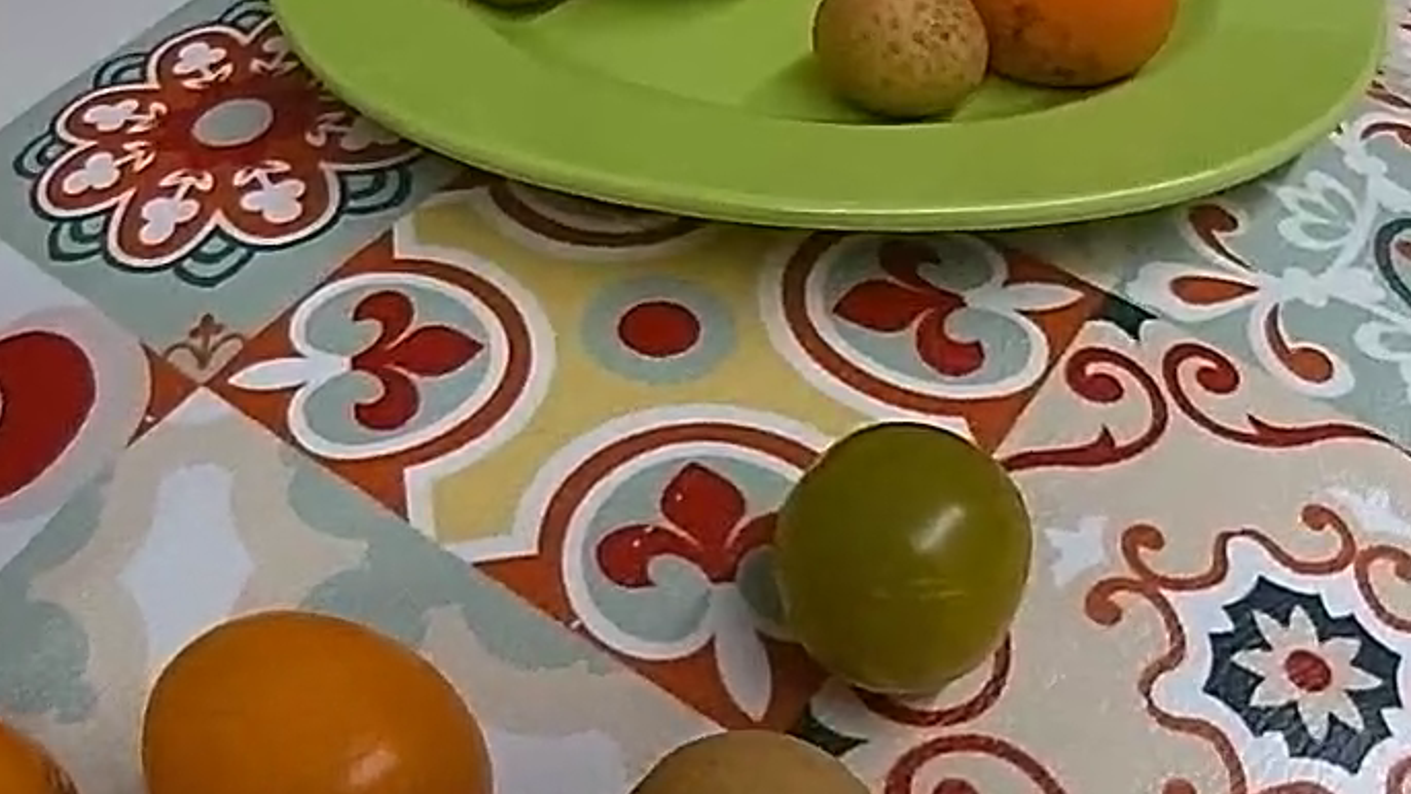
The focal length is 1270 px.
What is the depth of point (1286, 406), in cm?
17.3
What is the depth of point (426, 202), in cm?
19.7
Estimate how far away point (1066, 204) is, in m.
0.166
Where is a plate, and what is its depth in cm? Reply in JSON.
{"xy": [638, 91], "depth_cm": 19.6}
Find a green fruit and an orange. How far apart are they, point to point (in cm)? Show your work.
Green fruit: at (901, 546), depth ≈ 12.9 cm
Orange: at (319, 778), depth ≈ 10.8 cm
Offset across the image ≈ 5.8 cm
Depth offset = 12.9 - 10.8 = 2.1 cm
Straight-line distance = √(offset across the image² + depth offset²) = √(5.8² + 2.1²) = 6.2 cm
